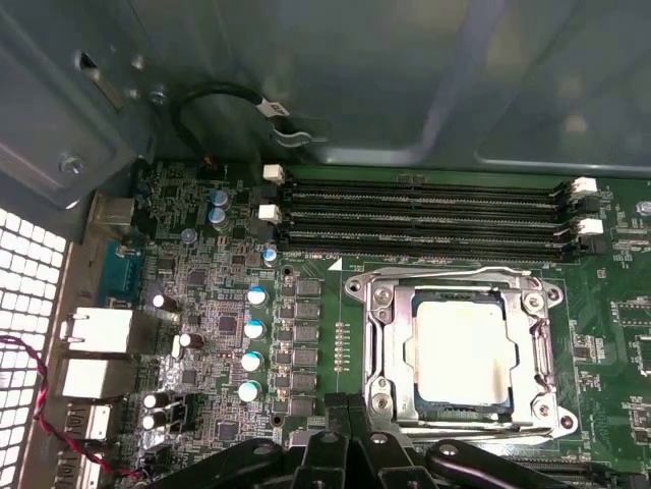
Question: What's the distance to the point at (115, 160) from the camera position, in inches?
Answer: 5.8

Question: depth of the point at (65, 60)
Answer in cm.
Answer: 11.3

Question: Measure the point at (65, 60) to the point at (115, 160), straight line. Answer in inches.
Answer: 1.6

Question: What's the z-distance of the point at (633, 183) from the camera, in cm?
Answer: 20.6

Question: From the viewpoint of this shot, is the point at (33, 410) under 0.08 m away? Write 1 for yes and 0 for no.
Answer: 0

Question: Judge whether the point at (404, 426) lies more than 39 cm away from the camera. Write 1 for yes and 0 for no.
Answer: 0

